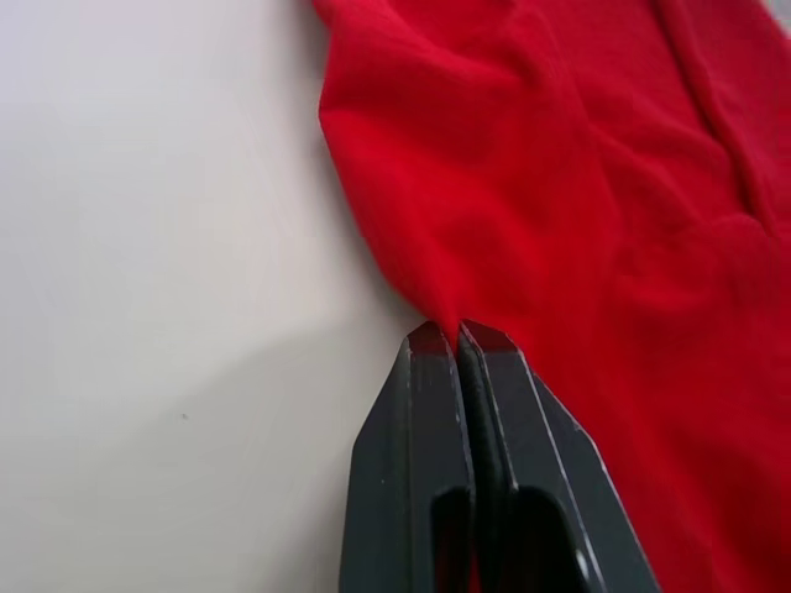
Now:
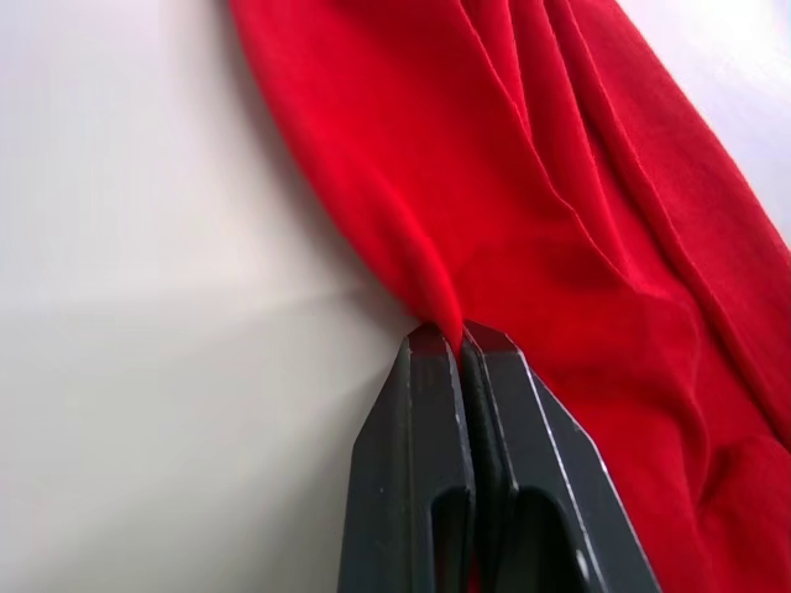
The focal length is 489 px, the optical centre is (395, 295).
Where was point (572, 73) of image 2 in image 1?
out of view
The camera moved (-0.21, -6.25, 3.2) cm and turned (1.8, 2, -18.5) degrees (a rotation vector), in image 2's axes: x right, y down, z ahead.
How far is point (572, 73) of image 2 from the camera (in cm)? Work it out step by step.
Match in image 1: out of view, so can't triangulate
Estimated depth ≈ 14.0 cm
